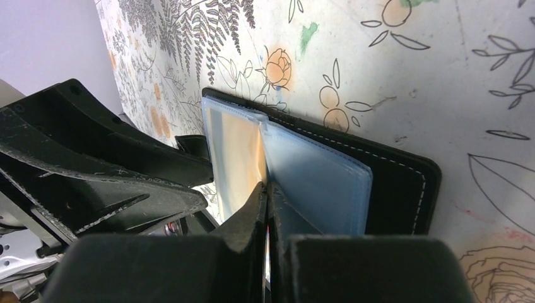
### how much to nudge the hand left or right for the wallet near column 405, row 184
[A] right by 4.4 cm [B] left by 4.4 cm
[A]

